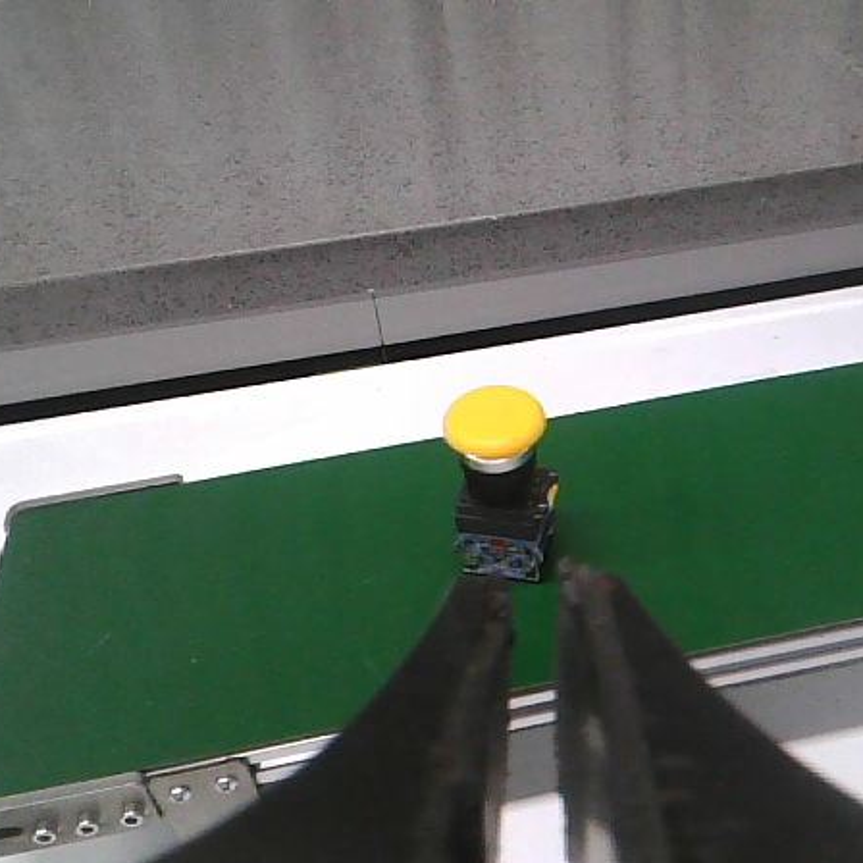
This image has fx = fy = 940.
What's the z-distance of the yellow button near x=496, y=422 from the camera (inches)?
13.2
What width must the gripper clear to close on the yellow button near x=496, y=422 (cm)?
3.6
